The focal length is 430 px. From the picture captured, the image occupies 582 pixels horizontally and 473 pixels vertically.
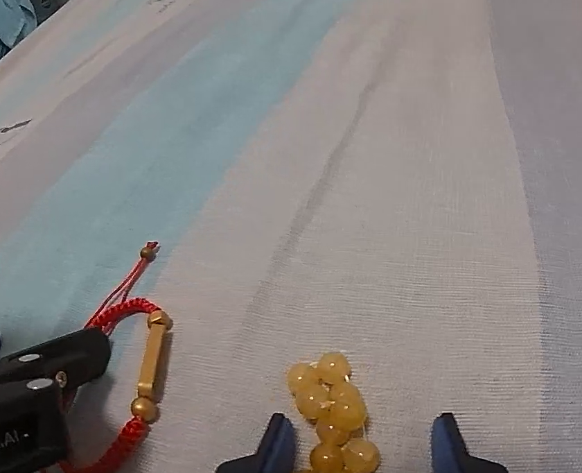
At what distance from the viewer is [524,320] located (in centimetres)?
12.3

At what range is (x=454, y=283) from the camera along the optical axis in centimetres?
14.0

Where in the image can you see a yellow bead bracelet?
(330, 438)

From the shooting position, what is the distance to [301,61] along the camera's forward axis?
0.321m

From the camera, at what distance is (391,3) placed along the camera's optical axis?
412 millimetres

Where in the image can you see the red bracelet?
[150, 356]

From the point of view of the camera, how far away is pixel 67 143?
0.320 metres

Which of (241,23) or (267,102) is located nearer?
(267,102)

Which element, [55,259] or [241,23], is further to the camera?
[241,23]

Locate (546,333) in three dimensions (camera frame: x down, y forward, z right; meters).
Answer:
(0.029, 0.118, 0.082)

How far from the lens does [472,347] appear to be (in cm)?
12.1

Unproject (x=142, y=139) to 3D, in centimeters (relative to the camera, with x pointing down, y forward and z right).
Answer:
(-6.9, 27.8, -10.3)

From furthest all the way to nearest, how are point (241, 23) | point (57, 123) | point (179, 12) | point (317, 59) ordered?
point (179, 12)
point (241, 23)
point (57, 123)
point (317, 59)

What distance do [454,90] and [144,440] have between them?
254 millimetres

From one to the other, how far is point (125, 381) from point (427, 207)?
136mm

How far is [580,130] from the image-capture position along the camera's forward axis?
0.664ft

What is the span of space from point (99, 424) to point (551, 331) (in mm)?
158

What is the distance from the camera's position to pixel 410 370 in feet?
0.394

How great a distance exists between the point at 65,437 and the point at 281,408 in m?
0.064
